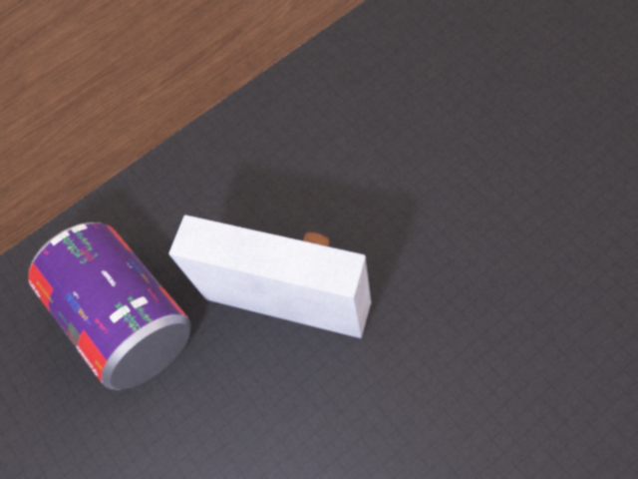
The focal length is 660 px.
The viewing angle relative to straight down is 25 deg.
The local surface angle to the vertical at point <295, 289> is 0 deg.
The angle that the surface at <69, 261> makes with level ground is 0 deg.
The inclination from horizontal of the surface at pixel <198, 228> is 0 deg.
